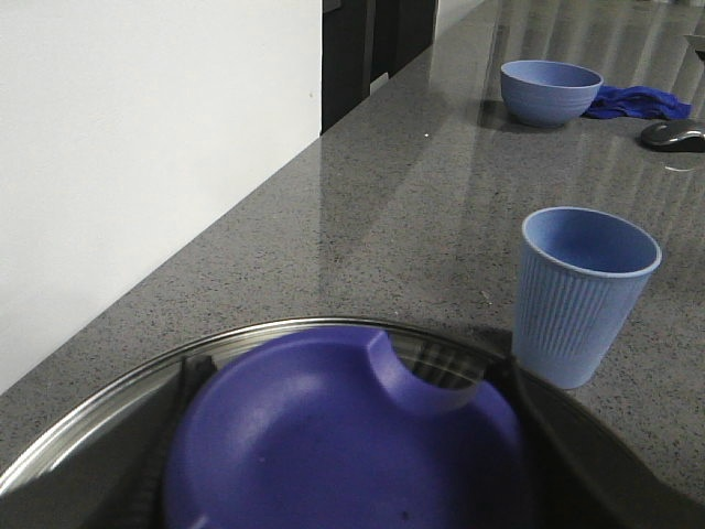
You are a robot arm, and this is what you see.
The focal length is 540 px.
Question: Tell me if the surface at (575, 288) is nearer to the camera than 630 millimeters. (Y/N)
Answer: Y

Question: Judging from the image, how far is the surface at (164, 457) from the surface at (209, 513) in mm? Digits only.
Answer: 12

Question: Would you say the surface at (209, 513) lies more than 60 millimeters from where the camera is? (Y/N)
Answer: Y

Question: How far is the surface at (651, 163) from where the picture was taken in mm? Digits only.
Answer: 736

